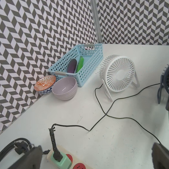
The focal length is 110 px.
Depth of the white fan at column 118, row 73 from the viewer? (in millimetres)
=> about 394 mm
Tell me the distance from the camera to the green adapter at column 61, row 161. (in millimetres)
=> about 247 mm
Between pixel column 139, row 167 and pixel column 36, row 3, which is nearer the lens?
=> pixel column 139, row 167
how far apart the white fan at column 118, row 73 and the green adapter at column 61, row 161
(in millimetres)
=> about 308 mm
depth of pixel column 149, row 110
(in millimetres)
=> about 354 mm
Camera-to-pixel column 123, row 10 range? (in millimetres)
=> about 688 mm
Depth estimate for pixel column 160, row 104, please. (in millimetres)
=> about 359 mm
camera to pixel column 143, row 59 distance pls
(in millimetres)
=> about 561 mm
